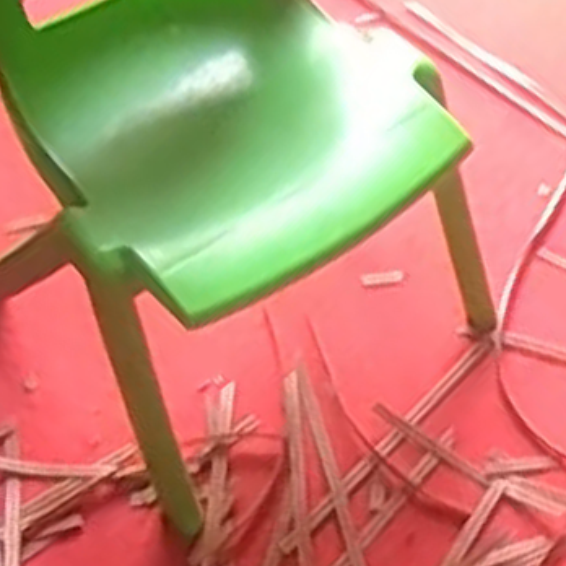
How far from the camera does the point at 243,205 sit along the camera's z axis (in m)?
0.881

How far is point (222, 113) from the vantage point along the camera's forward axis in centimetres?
93.5

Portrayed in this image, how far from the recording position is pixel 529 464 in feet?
3.315

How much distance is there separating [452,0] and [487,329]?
0.428 metres

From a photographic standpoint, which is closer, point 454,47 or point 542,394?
point 542,394

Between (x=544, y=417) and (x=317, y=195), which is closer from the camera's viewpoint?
(x=317, y=195)

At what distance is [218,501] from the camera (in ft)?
3.243

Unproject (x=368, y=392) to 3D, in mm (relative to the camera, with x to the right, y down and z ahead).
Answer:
(73, 94, 1051)

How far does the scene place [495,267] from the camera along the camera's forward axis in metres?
1.110

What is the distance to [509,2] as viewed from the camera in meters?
1.331

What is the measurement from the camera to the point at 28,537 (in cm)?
97.8

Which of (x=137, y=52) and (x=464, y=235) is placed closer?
(x=137, y=52)

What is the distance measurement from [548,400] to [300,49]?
14.22 inches

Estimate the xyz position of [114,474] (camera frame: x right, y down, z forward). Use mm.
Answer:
(-136, 154, 999)

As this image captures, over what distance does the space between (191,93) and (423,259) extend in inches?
12.21

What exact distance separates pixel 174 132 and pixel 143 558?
33.4 centimetres

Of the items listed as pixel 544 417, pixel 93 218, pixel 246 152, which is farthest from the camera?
pixel 544 417

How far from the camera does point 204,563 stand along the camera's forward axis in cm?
96.0

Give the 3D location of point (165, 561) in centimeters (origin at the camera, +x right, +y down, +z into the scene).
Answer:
(-9.2, 21.9, 97.2)

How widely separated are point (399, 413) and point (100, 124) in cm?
35.8

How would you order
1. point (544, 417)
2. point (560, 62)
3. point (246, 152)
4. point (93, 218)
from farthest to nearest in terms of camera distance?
point (560, 62) → point (544, 417) → point (246, 152) → point (93, 218)

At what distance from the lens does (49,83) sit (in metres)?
0.875

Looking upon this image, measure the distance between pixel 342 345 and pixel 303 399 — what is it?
6.5 centimetres
